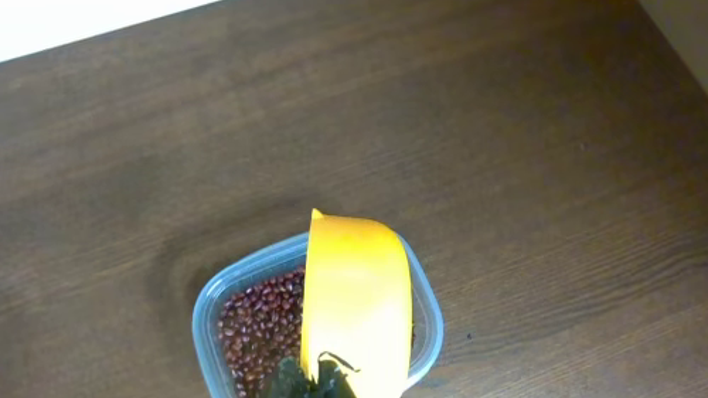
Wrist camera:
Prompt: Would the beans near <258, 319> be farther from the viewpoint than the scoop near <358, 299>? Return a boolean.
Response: True

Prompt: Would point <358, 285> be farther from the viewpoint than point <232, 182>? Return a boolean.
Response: False

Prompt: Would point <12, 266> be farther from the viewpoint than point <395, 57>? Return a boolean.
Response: False

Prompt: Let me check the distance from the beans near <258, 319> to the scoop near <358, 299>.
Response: 24.9cm or so.

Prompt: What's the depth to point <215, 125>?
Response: It's 42.7cm away.

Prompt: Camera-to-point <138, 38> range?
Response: Somewhere near 45.1cm.

